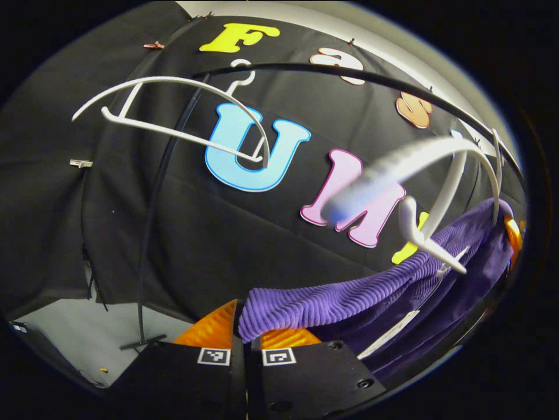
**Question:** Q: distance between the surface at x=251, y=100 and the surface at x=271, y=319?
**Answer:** About 0.686 m.

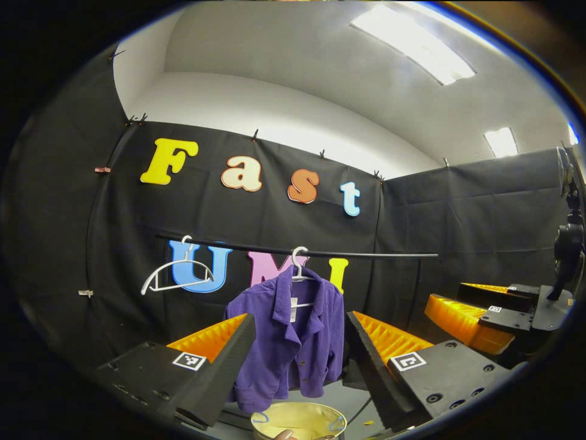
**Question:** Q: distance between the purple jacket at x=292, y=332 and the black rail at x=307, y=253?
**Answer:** About 0.256 m.

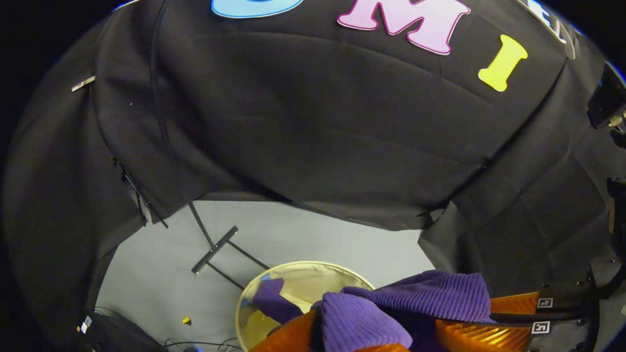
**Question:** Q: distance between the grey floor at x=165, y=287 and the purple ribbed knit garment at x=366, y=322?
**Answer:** About 1.074 m.

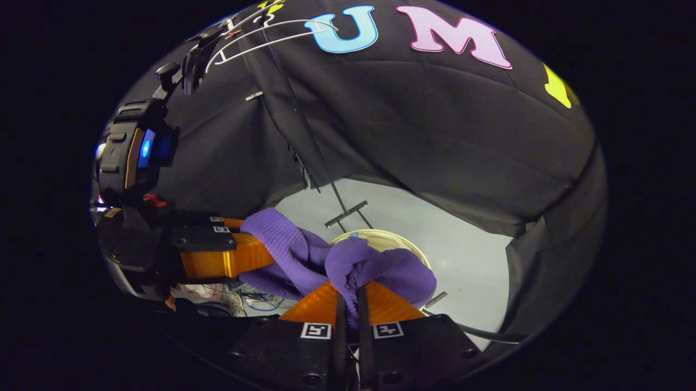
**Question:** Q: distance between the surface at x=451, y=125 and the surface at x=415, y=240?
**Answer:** About 0.493 m.

